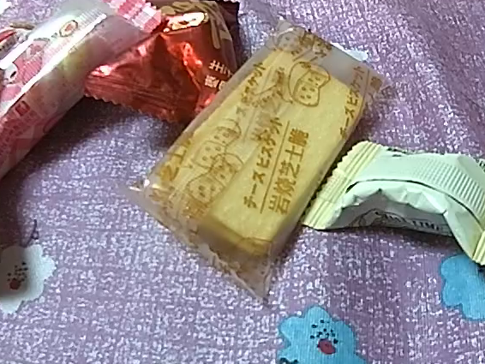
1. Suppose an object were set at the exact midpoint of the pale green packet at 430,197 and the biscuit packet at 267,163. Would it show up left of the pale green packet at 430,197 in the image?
yes
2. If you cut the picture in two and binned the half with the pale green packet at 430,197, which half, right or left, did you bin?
right
